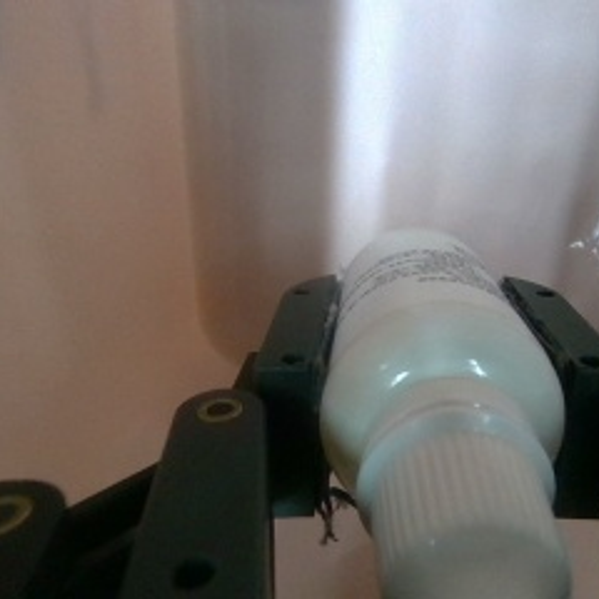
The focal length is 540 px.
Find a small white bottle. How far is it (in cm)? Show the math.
Location: (443, 395)
Opposite edges: (323, 420), (562, 410)
Size in the image = √((562 - 323)² + (420 - 410)²) = 239 px
Physical size ≈ 3.3 cm
Distance = focal length · physical size / size in the image = 540 · 3.3 / 239 = 7.5 cm
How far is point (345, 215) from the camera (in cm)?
13.6
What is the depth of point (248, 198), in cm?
13.5
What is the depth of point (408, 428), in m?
0.07
